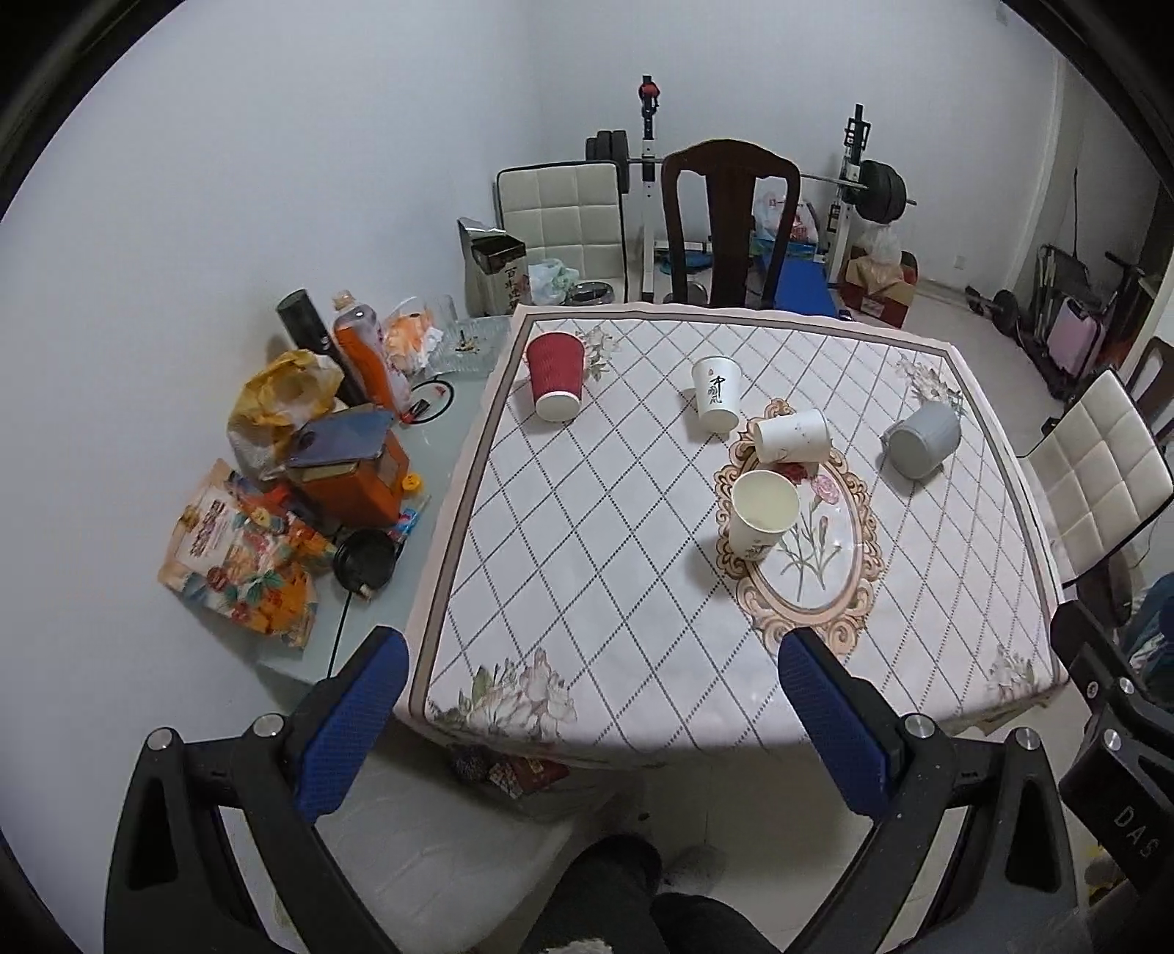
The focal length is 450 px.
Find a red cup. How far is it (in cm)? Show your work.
Position in the image: (556, 352)
Edge pixels: (530, 376), (582, 376)
Span in pixels = 582 - 530 = 52 px
Real span: about 7.2 cm
Distance from the camera = focal length * real span / span in pixels = 450 * 7.2 / 52 = 62.3 cm
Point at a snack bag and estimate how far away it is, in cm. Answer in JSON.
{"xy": [238, 558], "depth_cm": 40.7}
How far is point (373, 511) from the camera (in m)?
0.526
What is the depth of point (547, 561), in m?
0.511
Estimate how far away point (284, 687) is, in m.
0.536
